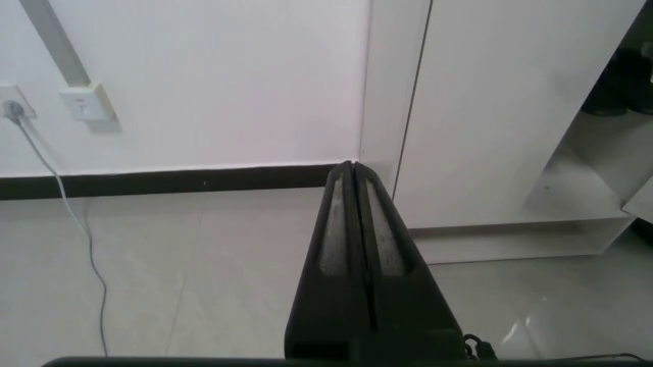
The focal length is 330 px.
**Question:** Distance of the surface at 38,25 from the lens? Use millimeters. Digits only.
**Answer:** 497

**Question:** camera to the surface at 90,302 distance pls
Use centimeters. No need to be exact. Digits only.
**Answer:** 58

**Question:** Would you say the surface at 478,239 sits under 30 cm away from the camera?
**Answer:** No.

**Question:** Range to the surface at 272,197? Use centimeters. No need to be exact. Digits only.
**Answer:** 74

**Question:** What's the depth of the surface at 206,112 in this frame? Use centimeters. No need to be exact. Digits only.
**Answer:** 63

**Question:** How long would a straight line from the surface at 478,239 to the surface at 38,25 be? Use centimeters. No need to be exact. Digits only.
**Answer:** 83

